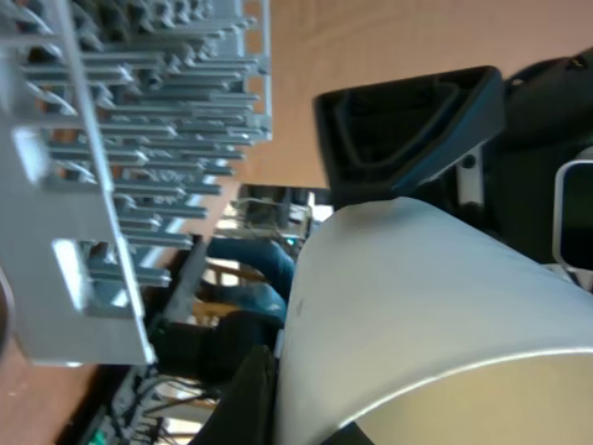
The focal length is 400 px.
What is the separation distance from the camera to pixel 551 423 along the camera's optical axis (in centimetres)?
10.7

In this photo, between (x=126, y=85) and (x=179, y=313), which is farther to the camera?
(x=179, y=313)

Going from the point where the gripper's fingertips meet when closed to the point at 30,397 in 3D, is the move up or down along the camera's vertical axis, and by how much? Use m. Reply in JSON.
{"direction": "down", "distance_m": 0.102}

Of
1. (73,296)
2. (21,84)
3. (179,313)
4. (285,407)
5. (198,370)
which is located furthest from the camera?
(179,313)

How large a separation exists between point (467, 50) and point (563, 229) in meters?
0.687

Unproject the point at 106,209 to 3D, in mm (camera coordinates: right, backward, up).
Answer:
(-110, -226, 8)

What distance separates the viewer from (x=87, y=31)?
1.051 feet

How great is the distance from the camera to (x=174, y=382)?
453mm

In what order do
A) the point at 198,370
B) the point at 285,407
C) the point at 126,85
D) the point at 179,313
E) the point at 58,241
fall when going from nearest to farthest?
1. the point at 285,407
2. the point at 58,241
3. the point at 126,85
4. the point at 198,370
5. the point at 179,313

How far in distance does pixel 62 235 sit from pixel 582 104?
28.5cm

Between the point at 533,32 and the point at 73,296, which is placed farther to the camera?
the point at 533,32

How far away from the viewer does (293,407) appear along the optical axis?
64 millimetres

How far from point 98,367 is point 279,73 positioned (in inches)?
24.68

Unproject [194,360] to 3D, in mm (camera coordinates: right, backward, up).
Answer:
(-111, -429, -149)

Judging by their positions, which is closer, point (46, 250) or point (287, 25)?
point (46, 250)

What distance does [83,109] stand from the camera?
195 mm

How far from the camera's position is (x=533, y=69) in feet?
0.689

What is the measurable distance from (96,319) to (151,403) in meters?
0.244

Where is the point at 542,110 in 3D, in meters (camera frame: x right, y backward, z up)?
(0.114, -0.191, 0.052)

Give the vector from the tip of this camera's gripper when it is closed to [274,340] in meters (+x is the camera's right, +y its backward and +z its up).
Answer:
(-0.018, -0.333, -0.092)

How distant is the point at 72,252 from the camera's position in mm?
251

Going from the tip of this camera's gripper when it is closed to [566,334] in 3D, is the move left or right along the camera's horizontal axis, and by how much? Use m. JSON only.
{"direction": "right", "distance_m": 0.045}

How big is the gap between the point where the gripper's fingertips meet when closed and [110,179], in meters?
0.171

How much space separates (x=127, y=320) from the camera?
0.275 meters

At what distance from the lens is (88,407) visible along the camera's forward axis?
377 mm

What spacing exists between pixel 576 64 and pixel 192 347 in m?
0.402

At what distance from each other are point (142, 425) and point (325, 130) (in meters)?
0.460
